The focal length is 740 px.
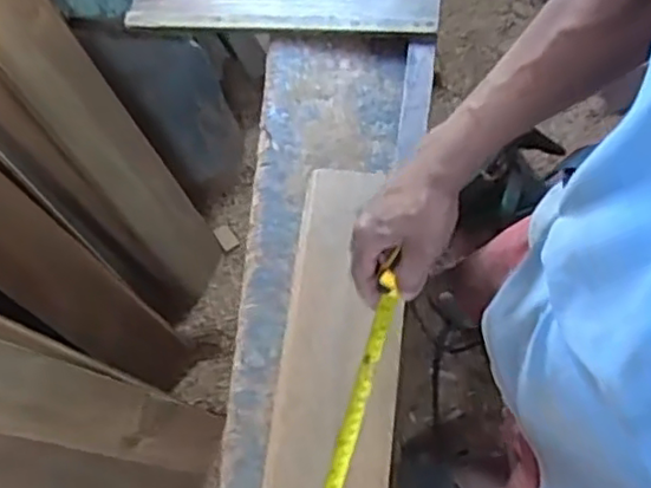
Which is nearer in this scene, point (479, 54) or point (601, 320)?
point (601, 320)

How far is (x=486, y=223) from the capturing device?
1383mm

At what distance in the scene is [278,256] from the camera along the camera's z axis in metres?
0.836

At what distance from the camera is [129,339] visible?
46.94 inches

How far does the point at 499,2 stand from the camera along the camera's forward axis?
1.684 meters

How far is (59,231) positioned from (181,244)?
0.823 ft

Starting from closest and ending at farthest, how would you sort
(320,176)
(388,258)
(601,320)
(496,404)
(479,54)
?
(601,320) → (388,258) → (320,176) → (496,404) → (479,54)

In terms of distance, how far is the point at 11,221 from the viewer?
3.376ft

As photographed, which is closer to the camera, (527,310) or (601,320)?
(601,320)

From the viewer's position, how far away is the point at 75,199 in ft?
3.558

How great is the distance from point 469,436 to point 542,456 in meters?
0.736

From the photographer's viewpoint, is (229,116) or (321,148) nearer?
(321,148)

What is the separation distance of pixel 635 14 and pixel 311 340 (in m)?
0.425

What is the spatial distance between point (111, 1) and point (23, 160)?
0.271 m

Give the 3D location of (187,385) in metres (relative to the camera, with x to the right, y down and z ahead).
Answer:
(-0.248, 0.256, 1.310)

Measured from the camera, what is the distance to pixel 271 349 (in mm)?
790

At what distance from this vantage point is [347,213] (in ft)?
2.675

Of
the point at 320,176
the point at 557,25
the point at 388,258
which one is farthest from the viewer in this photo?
the point at 320,176

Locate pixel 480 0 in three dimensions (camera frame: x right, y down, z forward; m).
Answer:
(0.349, -0.546, 1.696)

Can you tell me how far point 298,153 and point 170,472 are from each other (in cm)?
54.6

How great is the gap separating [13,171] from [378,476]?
64.5 cm

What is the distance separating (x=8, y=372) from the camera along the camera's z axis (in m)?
0.853

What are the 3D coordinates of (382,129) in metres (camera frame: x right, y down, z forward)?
(0.068, -0.137, 0.901)
